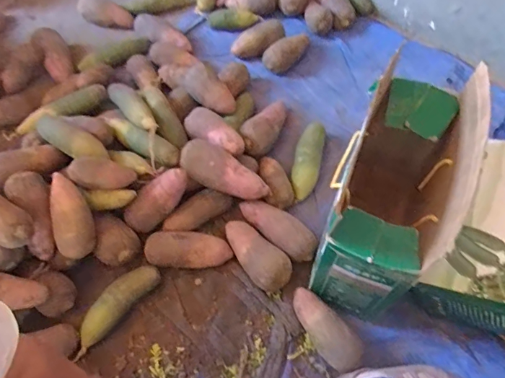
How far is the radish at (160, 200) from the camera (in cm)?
81.8
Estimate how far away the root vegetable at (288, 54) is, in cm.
111.4
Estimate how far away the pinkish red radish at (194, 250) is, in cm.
81.1
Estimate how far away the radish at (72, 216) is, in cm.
74.0
